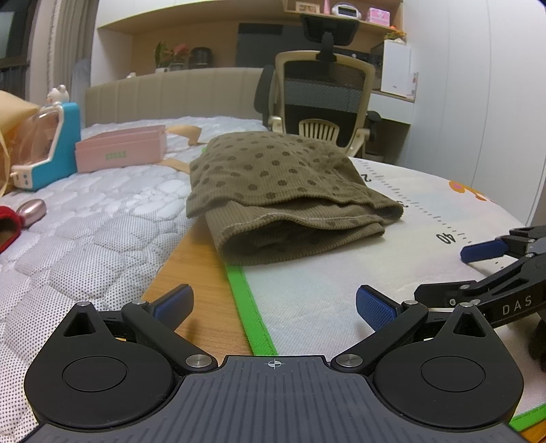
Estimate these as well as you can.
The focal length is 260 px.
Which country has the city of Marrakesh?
Marrakesh is in Morocco.
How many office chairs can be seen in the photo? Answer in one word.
One
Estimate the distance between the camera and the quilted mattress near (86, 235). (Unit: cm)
22.4 centimetres.
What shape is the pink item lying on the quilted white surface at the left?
Rectangular box
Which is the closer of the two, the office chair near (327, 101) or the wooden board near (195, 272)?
The wooden board.
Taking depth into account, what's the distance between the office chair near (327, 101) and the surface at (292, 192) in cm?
106.2 centimetres.
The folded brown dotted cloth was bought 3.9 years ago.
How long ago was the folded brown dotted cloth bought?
The folded brown dotted cloth was bought 3.9 years ago.
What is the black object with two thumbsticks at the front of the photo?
A game controller
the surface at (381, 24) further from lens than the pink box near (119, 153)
Yes.
